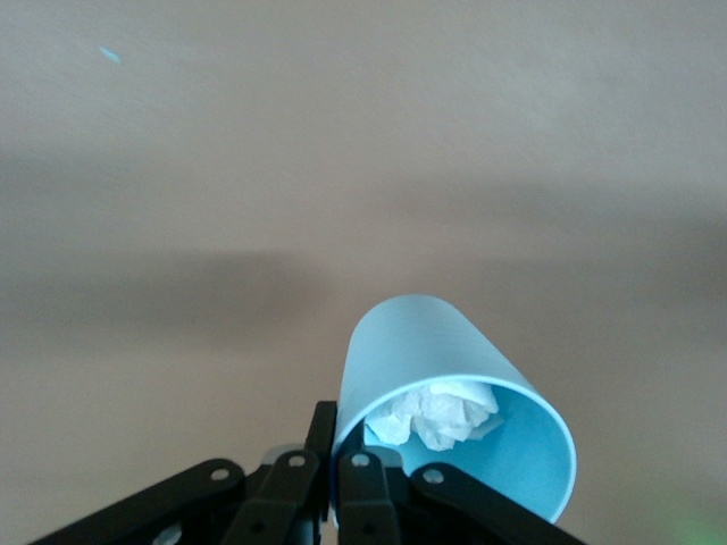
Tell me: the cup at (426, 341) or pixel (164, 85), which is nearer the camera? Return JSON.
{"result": "cup at (426, 341)"}
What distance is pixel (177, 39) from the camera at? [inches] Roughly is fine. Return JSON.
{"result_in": 11}
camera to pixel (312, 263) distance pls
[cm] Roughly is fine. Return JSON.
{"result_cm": 34}
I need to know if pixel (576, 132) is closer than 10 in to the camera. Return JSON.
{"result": false}
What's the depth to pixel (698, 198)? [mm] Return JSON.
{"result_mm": 364}
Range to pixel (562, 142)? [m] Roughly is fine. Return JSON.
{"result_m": 0.34}
